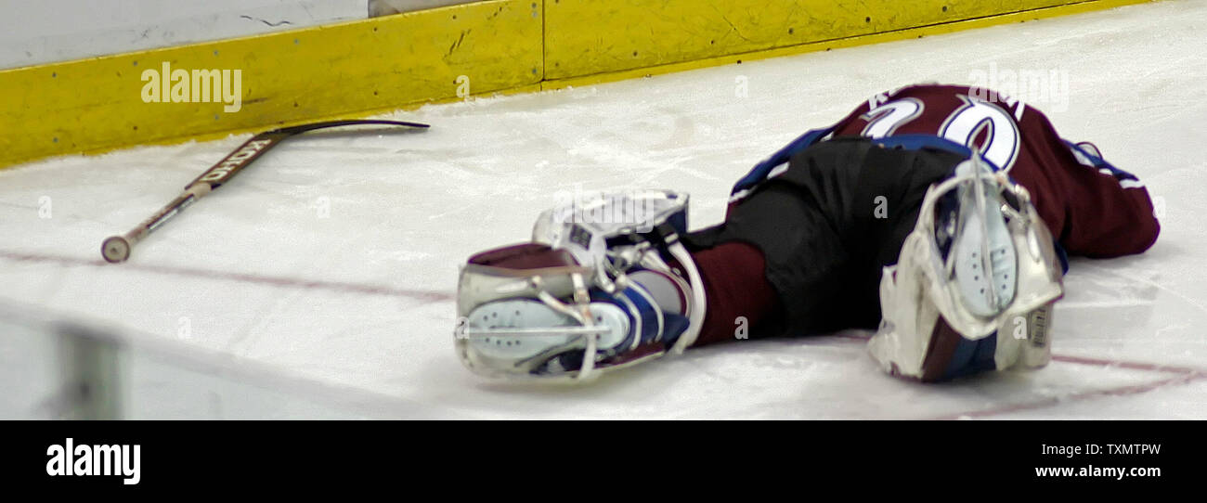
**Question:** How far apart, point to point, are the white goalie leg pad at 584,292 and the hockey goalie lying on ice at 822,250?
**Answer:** 1.6 ft

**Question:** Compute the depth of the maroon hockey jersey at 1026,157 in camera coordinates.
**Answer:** 13.1 ft

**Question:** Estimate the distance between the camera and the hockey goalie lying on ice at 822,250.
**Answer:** 12.4 ft

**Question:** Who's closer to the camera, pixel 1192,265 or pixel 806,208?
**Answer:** pixel 806,208

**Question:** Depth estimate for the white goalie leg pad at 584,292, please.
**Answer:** 11.6 ft

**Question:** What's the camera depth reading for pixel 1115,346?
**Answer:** 13.0 ft

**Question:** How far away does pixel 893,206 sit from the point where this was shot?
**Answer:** 12.4 ft

